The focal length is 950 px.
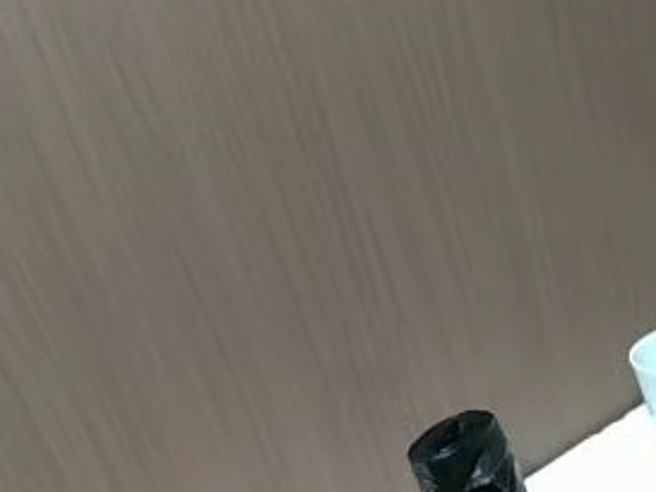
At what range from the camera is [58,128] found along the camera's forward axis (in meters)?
0.509

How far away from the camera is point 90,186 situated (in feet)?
1.705

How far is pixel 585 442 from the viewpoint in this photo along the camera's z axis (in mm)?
690

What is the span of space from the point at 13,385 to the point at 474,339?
0.300 metres

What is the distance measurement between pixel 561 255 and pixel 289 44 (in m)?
0.248

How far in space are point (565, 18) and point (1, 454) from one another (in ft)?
1.486

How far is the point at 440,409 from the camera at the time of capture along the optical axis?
0.635 metres

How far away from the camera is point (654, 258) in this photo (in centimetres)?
70.3

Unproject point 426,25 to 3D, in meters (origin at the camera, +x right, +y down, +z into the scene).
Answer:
(0.062, -0.138, 0.600)

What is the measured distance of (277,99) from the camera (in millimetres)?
562

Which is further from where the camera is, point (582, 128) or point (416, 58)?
point (582, 128)

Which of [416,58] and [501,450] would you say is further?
[416,58]

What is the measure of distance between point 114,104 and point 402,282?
21.4cm

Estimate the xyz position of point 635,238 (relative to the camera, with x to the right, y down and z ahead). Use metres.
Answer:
(0.225, -0.005, 0.694)

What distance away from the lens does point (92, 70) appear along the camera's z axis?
0.514 meters

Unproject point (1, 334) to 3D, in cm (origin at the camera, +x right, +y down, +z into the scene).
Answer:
(-17.5, 4.8, 50.6)

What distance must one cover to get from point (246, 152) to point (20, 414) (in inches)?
7.65

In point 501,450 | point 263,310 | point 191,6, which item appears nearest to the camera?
point 501,450

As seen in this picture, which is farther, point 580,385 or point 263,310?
point 580,385

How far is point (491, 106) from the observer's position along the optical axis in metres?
0.628

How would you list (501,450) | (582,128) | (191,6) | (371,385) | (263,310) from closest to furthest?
(501,450)
(191,6)
(263,310)
(371,385)
(582,128)

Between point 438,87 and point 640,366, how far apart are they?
0.699 feet

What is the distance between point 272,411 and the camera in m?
0.580
